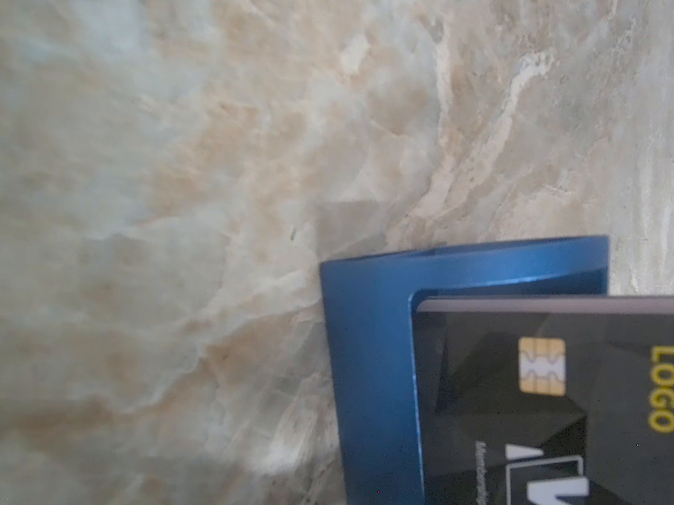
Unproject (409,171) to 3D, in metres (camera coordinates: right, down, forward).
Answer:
(0.020, -0.019, 0.105)

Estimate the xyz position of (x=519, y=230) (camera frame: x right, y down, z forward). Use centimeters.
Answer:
(6.6, -0.7, 13.6)

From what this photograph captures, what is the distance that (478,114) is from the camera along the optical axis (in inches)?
4.80

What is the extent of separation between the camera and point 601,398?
0.064 m

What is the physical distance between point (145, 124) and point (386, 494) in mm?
83

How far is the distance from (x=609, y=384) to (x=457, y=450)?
0.111ft

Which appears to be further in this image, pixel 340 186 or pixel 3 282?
pixel 340 186

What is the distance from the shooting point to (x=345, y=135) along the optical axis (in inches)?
3.68

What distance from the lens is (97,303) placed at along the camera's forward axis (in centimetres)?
6.7

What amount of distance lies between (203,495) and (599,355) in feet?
0.256

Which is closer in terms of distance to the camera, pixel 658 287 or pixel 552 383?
pixel 552 383

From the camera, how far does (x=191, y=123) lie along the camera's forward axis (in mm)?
76

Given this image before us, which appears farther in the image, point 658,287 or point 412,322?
point 658,287

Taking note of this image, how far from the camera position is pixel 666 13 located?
223 millimetres

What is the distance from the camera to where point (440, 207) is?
112 millimetres

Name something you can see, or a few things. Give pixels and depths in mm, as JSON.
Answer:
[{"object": "small blue stand", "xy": [374, 387], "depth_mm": 82}, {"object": "black VIP card", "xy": [567, 448], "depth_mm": 67}]

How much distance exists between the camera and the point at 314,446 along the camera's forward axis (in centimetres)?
8.6

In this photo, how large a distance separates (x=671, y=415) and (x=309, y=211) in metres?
0.079
